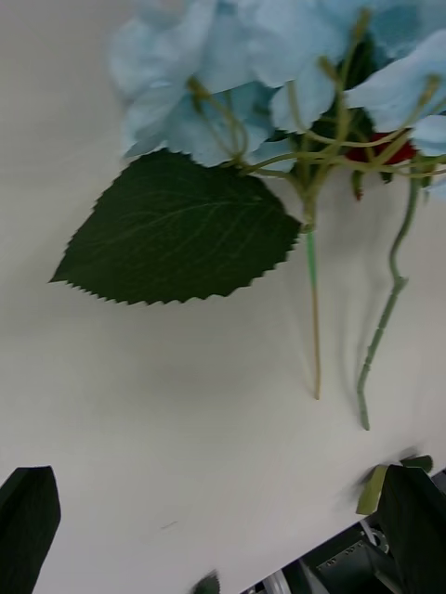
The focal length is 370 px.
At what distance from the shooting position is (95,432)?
0.230 m

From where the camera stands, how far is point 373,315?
0.293m

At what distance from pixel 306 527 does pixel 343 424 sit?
129mm

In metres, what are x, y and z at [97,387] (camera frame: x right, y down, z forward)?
(-0.075, 0.055, 0.219)

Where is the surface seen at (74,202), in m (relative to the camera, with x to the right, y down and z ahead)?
(-0.072, -0.047, 0.178)

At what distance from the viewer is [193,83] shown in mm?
130

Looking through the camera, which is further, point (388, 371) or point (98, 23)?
point (388, 371)

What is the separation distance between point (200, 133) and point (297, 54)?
5.2 centimetres

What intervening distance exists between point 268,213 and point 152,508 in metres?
0.242

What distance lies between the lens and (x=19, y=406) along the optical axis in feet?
0.670

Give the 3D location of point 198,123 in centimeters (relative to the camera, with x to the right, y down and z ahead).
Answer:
(-0.9, -7.3, 15.2)

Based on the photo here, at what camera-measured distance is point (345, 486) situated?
0.372 m

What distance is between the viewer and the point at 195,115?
149 mm

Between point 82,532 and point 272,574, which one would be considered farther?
point 272,574

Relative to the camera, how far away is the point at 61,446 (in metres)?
0.224

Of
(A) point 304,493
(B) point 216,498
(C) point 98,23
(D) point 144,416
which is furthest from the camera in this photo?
(A) point 304,493

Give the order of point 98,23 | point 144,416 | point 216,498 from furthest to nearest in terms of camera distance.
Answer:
point 216,498
point 144,416
point 98,23

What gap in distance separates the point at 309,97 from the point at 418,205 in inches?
7.04

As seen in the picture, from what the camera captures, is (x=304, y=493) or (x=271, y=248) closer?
(x=271, y=248)

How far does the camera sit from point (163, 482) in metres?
0.269

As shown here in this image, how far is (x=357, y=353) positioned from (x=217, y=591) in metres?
0.262

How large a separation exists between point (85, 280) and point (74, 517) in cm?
19.4

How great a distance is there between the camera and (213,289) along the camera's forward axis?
0.125 meters
